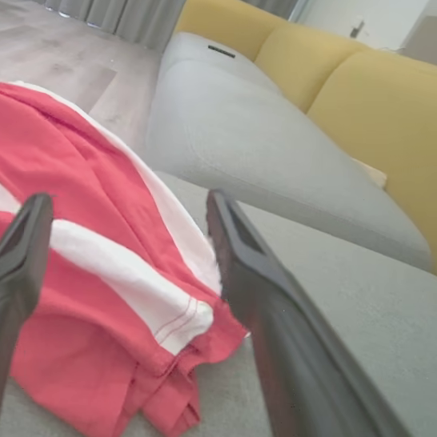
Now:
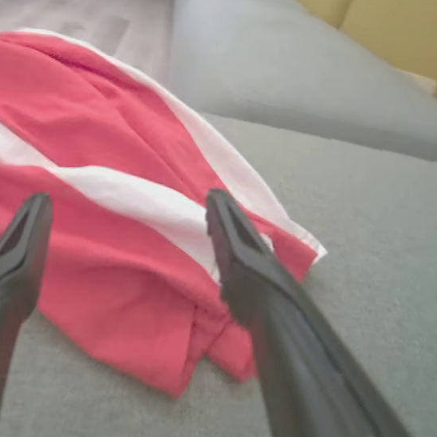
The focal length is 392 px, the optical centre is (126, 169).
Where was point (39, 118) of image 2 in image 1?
[21, 167]
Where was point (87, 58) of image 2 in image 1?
[71, 118]
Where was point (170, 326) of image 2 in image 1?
[111, 380]
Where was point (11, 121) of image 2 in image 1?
out of view
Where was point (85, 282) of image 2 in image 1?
[38, 327]
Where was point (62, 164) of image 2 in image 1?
hidden
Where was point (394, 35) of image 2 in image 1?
[354, 127]
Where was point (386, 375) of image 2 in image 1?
out of view
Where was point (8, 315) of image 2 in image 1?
on the gripper
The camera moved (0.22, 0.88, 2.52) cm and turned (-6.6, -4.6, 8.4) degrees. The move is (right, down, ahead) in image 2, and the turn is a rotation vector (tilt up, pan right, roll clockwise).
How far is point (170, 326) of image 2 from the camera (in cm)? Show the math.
Same point in image 1: (111, 380)
Lens distortion: small
With the camera's turn undone = (111, 380) rotated by (6.6, 4.6, -8.4) degrees = (169, 323)
Parallax in y = 323 - 326 = -3 px, too small to triangulate
Depth by eye ≈ 19.2 cm
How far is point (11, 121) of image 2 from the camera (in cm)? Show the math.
Same point in image 1: out of view, so can't triangulate
Depth by eye ≈ 23.6 cm
